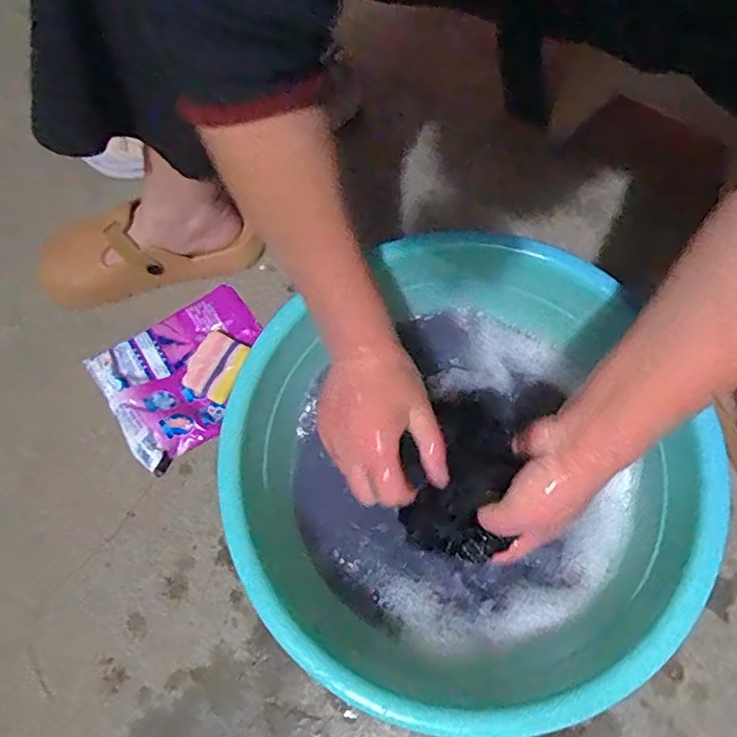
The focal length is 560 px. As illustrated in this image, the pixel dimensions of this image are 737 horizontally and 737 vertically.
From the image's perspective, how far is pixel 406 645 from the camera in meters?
0.453

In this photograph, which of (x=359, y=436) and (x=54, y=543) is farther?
(x=54, y=543)

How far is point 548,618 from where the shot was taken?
0.453 metres

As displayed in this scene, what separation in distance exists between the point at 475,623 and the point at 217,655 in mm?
250

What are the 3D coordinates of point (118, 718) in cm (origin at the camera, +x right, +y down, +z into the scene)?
(-22.9, 32.2, 51.3)

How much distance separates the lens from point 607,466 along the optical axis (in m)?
0.366

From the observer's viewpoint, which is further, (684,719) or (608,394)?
(684,719)

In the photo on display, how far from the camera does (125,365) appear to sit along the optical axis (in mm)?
603

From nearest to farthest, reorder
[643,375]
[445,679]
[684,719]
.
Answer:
[643,375], [445,679], [684,719]

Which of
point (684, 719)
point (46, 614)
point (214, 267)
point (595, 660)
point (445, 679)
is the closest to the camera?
point (595, 660)

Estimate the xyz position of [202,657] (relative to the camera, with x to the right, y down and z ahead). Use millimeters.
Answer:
(-158, 275, 531)

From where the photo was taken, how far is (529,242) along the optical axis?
0.471 metres

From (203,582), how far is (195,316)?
0.943ft

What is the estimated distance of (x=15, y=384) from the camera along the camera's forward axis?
25.07 inches

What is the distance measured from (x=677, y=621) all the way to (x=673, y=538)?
6.3 centimetres

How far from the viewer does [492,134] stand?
0.694 meters

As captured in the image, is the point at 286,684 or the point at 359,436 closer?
the point at 359,436

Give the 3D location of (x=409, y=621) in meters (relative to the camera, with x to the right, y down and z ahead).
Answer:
(0.034, 0.210, 0.464)

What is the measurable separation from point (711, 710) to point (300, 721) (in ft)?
1.188

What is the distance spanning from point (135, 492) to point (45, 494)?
3.76 inches

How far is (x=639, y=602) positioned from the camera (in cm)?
40.9

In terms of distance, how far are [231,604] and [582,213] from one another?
0.577 m

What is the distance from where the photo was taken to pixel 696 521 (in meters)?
0.406
